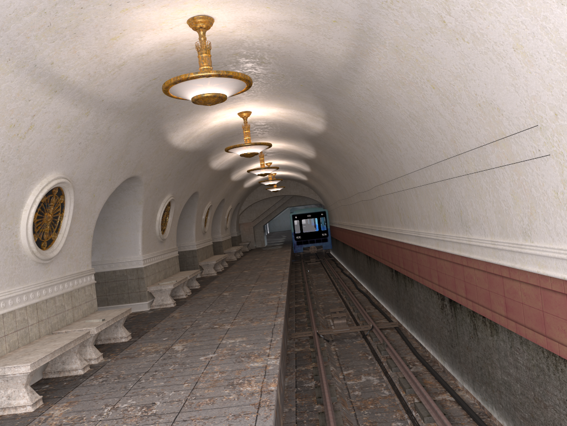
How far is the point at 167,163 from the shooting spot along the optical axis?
1095 centimetres

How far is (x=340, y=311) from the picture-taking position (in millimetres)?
12742

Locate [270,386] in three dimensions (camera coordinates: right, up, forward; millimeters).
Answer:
(-134, -1783, 5060)

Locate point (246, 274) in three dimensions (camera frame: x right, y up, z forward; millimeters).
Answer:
(-1222, -2031, 16298)

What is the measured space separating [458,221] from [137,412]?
14.1 ft

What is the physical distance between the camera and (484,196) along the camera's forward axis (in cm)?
518

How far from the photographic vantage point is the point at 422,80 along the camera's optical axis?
16.5ft

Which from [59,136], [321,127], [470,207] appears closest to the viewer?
[470,207]

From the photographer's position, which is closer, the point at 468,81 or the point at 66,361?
the point at 468,81

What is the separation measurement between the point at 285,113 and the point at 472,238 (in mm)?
5663

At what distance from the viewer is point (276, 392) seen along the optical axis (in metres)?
4.87

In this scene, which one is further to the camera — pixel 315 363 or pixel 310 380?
pixel 315 363

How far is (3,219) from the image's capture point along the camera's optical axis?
573cm

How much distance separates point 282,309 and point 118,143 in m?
4.17

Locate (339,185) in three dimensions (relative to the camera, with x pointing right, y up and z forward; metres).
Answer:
(1.96, 0.95, 17.08)

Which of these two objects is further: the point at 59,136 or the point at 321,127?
the point at 321,127

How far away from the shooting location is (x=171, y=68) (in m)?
6.74

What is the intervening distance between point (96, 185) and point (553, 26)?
6.94m

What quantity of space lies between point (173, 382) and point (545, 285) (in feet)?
13.0

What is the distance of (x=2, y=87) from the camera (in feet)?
15.4

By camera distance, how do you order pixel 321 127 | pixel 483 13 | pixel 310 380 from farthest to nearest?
pixel 321 127
pixel 310 380
pixel 483 13

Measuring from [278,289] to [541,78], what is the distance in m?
9.27

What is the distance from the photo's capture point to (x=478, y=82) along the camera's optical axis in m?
4.14
